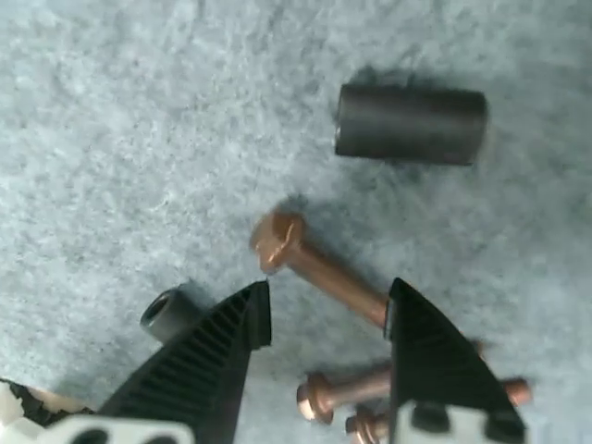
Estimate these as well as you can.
At what distance from the camera does point column 507, row 362 appear? Tell me briefly.
158 mm.
Point to the grey carpet, then give the depth in millimeters.
column 112, row 111, 127 mm
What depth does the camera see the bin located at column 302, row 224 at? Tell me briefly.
I can't spot any bin.
